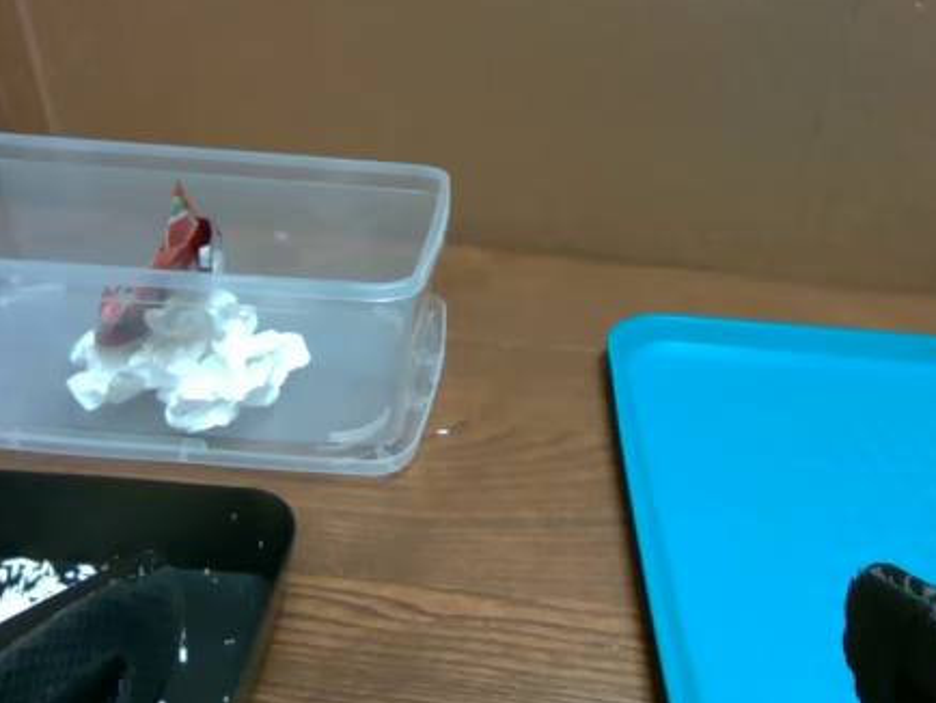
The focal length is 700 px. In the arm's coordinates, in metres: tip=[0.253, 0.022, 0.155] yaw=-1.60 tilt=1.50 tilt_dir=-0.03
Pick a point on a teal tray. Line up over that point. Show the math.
Teal tray: pixel (840, 449)
Where the gripper would land: below the picture
Gap right in the picture ≈ 0.204 m
Gap up in the picture ≈ 0.260 m
Picture right, in the arm's axes = (cos(yaw), sin(yaw)) = (cos(-1.60), sin(-1.60)) = (-0.029, -1.000)
Picture up, in the arm's axes = (-sin(yaw), cos(yaw)) = (1.000, -0.029)
Move = gap right × picture right + gap up × picture up = 0.204 × (-0.029, -1.000) + 0.260 × (1.000, -0.029) = (0.254, -0.212) m
New position = tip + move = (0.253, 0.022) + (0.254, -0.212) = (0.507, -0.190) m
Distance to move = √(0.254² + (-0.212)²) = 0.331 m
Lined up before moving (within 0.02 m)? 0.331 ≥ 0.02, so no
